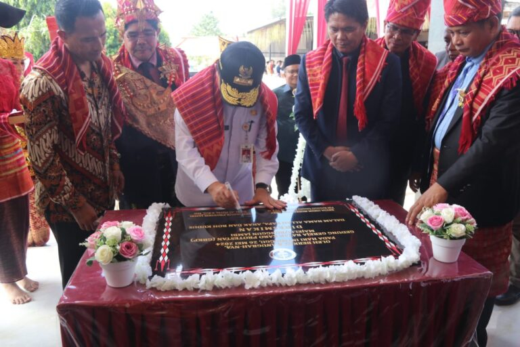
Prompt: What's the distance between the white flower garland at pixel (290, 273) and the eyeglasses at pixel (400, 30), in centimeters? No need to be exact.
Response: 154 centimeters

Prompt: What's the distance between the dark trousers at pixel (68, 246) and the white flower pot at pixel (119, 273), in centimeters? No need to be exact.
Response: 80 centimeters

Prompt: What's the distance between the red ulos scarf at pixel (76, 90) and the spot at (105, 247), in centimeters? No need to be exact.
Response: 83 centimeters

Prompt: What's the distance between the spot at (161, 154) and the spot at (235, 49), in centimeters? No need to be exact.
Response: 93 centimeters

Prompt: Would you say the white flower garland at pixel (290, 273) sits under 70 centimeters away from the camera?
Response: Nope

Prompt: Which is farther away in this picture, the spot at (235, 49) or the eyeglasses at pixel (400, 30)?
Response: The eyeglasses at pixel (400, 30)

